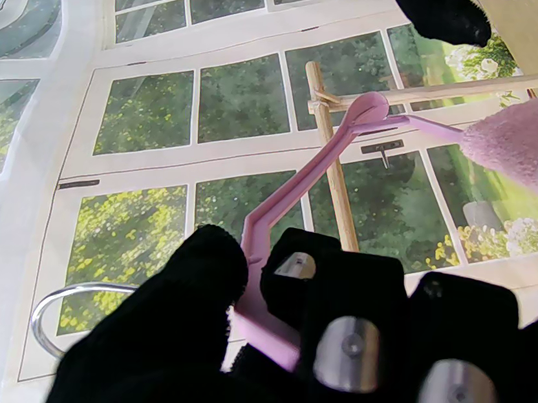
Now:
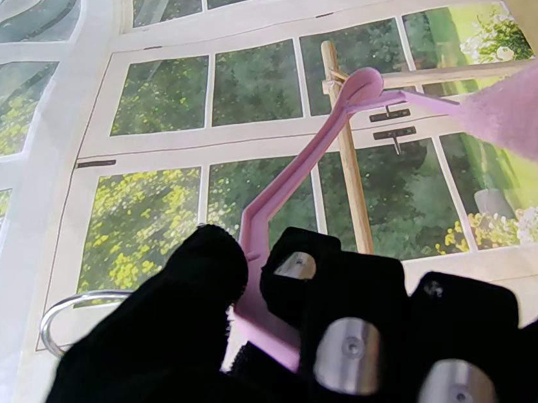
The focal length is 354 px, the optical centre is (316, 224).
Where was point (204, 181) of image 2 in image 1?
[190, 199]
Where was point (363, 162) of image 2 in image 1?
[351, 176]
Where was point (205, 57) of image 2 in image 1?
[190, 73]
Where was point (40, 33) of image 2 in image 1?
[20, 50]
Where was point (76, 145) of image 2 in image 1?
[58, 165]
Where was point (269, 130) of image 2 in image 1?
[256, 145]
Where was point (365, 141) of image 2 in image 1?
[352, 155]
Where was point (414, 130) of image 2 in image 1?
[401, 143]
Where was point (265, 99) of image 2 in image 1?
[251, 115]
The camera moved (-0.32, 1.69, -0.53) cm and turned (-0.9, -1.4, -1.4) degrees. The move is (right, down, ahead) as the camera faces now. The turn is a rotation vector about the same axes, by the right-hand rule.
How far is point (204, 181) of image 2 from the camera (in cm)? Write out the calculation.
In image 1: (190, 199)
Lens distortion: small
Without the rotation = (190, 199) rotated by (0.9, 1.4, 1.4) degrees = (200, 191)
Disparity in y = 191 - 181 = 10 px
Pixels from centre = 191 - 224 = -33 px
Depth = (focal length * move down - pixels from centre * move ahead) / disparity = (354 * 1.69 - (-33) * (-0.53)) / 10 = (598.26 - 17.49) / 10 = 580.77 / 10 = 58.1 cm
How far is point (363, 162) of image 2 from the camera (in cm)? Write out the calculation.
In image 1: (351, 176)
Lens distortion: small
Without the rotation = (351, 176) rotated by (0.9, 1.4, 1.4) degrees = (361, 171)
Disparity in y = 171 - 162 = 9 px, too small to triangulate
Depth by eye: about 59.8 cm
